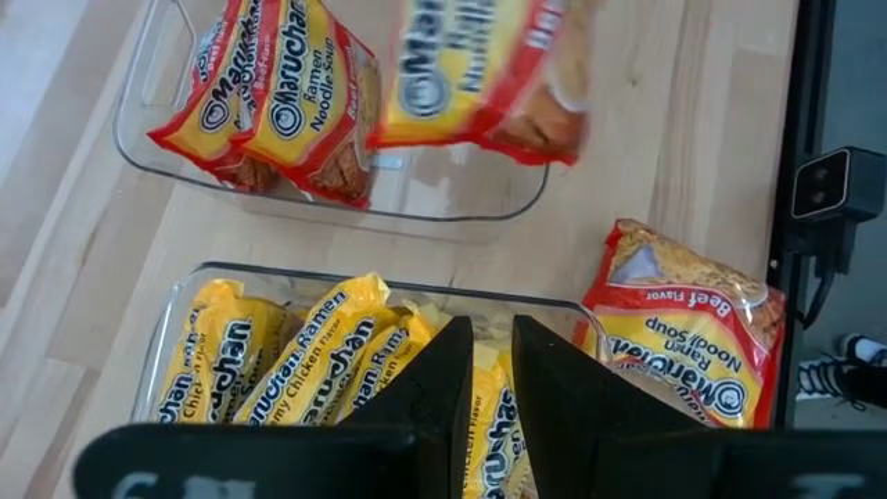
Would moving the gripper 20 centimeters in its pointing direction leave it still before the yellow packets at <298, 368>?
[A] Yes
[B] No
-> [B]
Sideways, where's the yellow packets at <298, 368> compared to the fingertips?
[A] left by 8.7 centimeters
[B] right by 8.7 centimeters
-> [A]
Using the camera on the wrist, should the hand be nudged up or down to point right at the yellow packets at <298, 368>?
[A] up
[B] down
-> [B]
